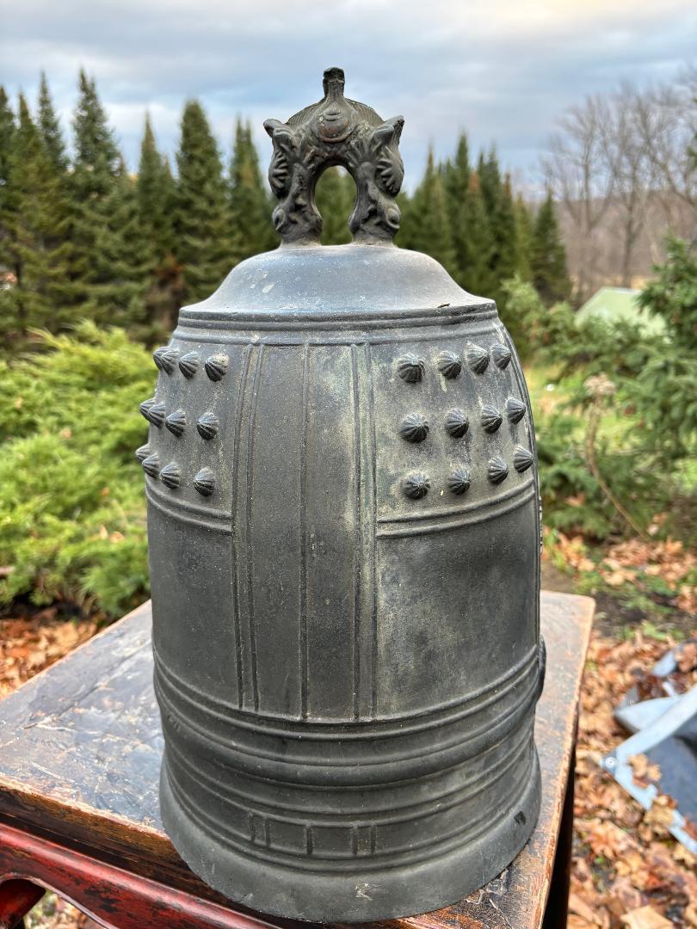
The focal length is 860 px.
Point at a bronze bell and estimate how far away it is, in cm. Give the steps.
Pixel: (347, 562)
Endpoints: (334, 68), (353, 919)
Span in the image = √((353 − 334)² + (919 − 68)²) = 851 px
True span ≈ 50.0 cm
Depth = focal length × true span / span in the image = 860 × 50.0 / 851 = 50.5 cm
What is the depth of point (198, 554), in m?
0.504
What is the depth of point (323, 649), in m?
0.480
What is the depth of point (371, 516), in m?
0.470
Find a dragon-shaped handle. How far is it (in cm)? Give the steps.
Pixel: (335, 148)
Endpoints: (331, 68), (355, 241)
Span in the image = √((355 − 331)² + (241 − 68)²) = 175 px
True span ≈ 10.7 cm
Depth = focal length × true span / span in the image = 860 × 10.7 / 175 = 52.6 cm
